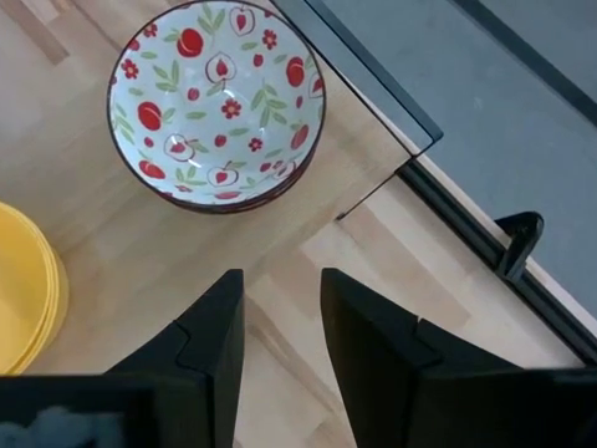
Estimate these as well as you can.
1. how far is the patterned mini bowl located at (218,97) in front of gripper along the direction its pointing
7.2 in.
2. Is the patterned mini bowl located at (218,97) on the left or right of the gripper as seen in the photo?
Left.
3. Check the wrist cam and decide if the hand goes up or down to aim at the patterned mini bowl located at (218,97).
Up.
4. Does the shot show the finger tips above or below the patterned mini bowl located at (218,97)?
Below.
